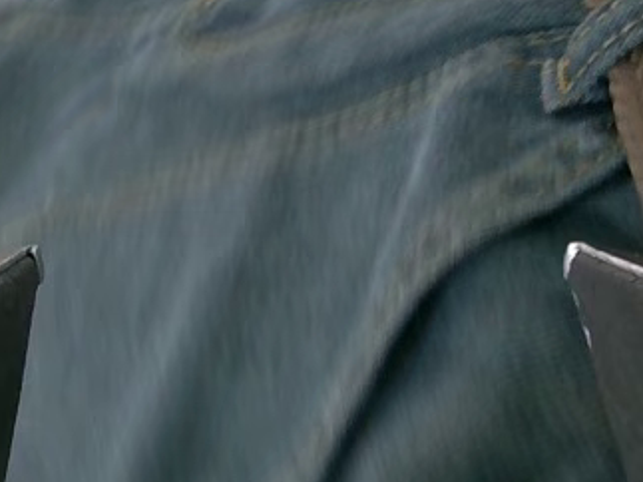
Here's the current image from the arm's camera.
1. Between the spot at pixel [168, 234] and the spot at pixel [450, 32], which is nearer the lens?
the spot at pixel [450, 32]
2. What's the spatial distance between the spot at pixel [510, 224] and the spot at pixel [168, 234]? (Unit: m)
0.102 m
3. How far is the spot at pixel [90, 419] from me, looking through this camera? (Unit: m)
0.182 m
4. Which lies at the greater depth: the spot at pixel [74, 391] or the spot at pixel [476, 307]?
the spot at pixel [74, 391]
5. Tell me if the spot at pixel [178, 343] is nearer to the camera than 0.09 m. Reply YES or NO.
NO
